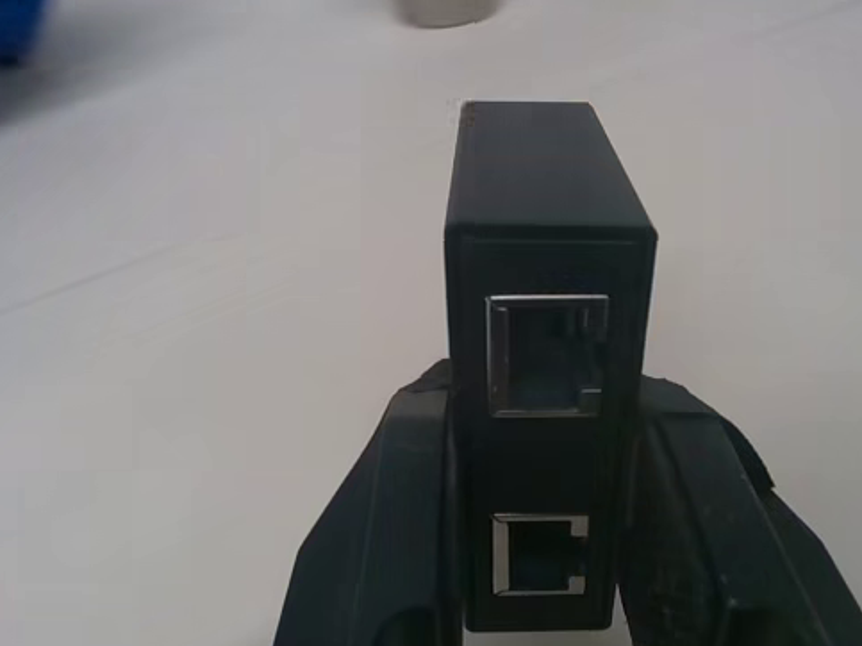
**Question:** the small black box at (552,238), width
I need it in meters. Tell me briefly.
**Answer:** The small black box at (552,238) measures 0.020 meters across.

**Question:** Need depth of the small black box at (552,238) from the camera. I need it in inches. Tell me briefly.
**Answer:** In camera coordinates, the small black box at (552,238) has a depth of 2.7 inches.

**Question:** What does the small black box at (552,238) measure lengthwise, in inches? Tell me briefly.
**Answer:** The physical length of the small black box at (552,238) comes to roughly 2.9 inches.

